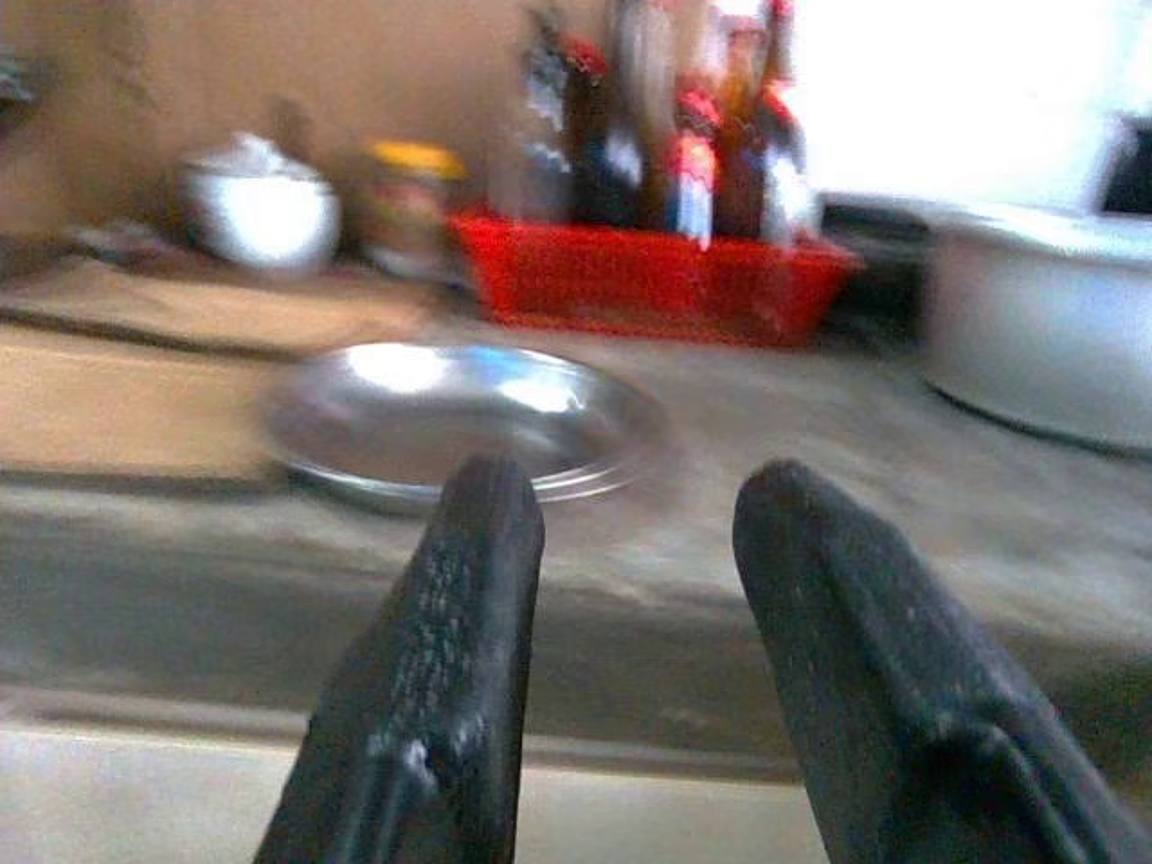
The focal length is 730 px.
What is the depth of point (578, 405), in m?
0.388
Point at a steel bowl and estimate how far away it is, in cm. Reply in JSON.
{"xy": [373, 422], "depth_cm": 36.4}
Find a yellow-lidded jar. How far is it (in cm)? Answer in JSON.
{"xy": [414, 179], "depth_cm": 65.4}
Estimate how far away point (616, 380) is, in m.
0.384
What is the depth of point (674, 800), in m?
0.303
